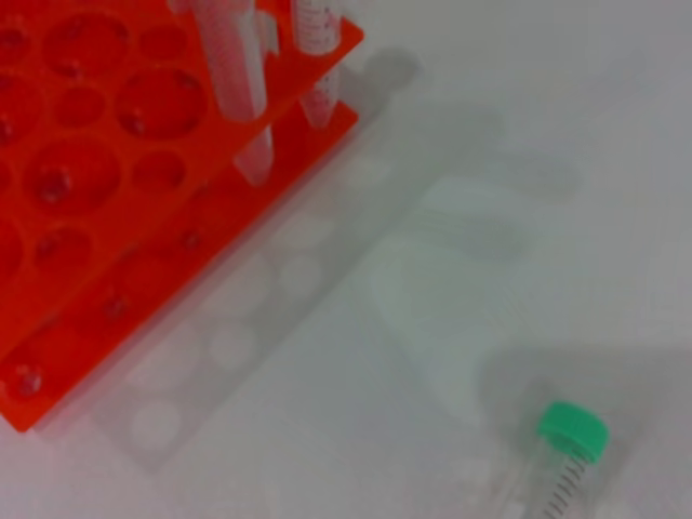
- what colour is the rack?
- red-orange
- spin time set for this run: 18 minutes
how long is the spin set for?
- 18 minutes
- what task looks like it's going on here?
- sorting tubes into a rack
- Are the camera and the spot at pixel (138, 53) separated by more than 20 cm? True or false?
- True
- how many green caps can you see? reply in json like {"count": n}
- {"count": 1}
- Report the point-to-point distance between the tube seen at (551, 482) and the spot at pixel (381, 362). Use cm.
- 7.4 cm
- camera to the tube seen at (551, 482) distance pls
Use cm.
- 23.6 cm
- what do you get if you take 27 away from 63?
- 63 minus 27 is 36.
